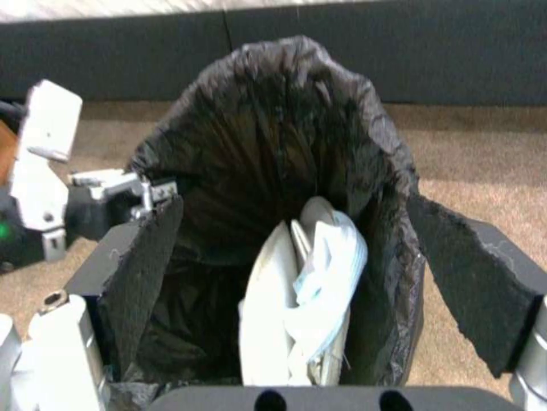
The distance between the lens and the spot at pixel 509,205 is 23.7 inches.
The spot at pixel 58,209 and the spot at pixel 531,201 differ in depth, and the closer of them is the spot at pixel 58,209.
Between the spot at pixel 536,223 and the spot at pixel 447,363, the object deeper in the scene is the spot at pixel 536,223.
